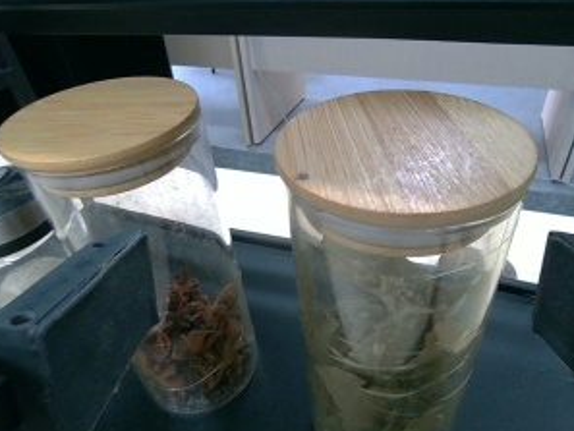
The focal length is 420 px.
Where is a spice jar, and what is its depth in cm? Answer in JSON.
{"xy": [105, 143], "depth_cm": 12.8}
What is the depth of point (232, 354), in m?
0.211
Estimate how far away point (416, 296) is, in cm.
10.7
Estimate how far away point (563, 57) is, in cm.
124.6
